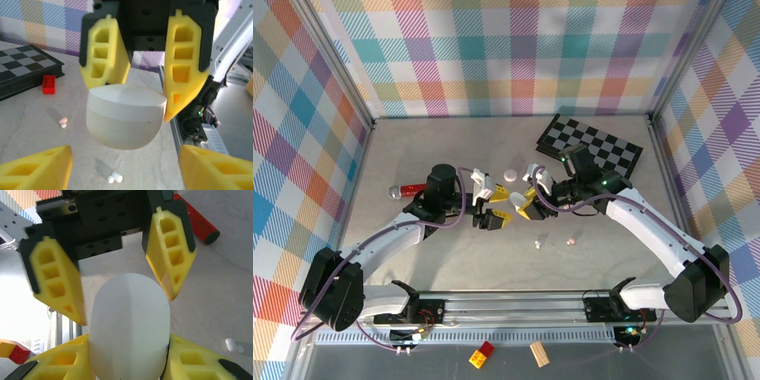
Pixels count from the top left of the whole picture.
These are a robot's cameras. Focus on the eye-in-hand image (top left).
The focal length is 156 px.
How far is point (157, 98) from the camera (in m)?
0.082
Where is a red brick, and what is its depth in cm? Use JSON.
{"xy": [48, 84], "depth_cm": 43.8}
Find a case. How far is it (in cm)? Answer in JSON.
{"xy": [125, 119], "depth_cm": 6.4}
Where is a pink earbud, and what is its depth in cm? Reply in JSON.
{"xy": [63, 120], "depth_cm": 36.2}
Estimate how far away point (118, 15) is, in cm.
10.7
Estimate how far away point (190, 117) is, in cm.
44.2
